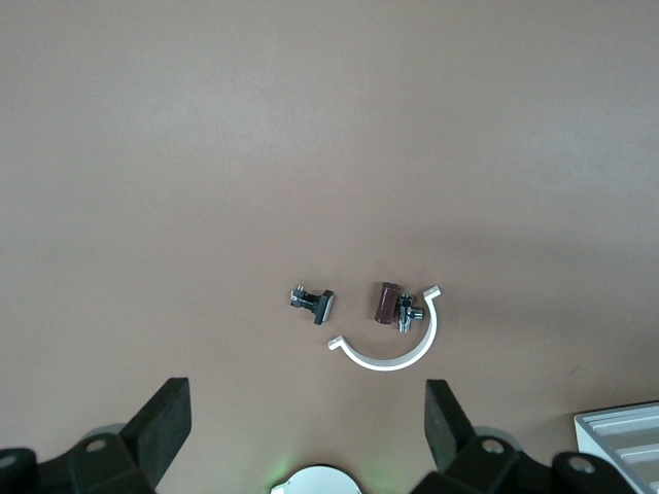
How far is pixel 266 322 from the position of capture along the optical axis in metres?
0.67

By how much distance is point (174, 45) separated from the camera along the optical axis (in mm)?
584

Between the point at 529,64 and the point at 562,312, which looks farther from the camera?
the point at 562,312

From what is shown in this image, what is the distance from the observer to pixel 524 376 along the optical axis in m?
0.66

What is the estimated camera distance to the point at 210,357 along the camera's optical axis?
0.69m

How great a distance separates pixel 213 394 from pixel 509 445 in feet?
2.22

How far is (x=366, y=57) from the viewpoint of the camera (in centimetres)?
57.2

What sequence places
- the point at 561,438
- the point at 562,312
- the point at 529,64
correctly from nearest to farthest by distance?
the point at 529,64
the point at 562,312
the point at 561,438

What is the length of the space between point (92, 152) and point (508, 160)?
2.102 ft

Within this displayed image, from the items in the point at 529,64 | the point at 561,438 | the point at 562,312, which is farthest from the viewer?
the point at 561,438

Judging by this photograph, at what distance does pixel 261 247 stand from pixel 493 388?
45.2cm

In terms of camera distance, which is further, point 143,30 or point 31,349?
point 31,349

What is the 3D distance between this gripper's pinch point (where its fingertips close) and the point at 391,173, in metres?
0.49

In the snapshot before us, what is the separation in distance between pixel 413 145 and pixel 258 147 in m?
0.23

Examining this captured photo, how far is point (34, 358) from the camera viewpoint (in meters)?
0.70

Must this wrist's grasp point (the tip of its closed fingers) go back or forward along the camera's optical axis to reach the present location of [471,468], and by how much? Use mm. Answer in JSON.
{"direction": "back", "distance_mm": 68}

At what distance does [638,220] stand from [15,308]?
1026mm

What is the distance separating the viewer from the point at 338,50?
572 millimetres

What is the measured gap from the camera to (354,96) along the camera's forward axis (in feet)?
1.92

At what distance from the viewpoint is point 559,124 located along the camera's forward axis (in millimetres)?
575

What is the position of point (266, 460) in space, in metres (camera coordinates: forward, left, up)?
(0.720, 0.121, -0.380)

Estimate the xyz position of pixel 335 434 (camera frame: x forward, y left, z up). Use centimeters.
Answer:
(70.1, -0.4, -32.4)

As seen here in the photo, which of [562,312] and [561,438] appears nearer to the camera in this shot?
[562,312]

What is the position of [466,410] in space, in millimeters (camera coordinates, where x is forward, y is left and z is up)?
(677, -229, -271)

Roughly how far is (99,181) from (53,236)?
12.8 cm

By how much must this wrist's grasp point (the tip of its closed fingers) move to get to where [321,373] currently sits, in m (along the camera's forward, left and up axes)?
(0.514, 0.008, -0.145)

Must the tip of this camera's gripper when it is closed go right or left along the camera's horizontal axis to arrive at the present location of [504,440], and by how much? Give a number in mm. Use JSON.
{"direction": "right", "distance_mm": 56}
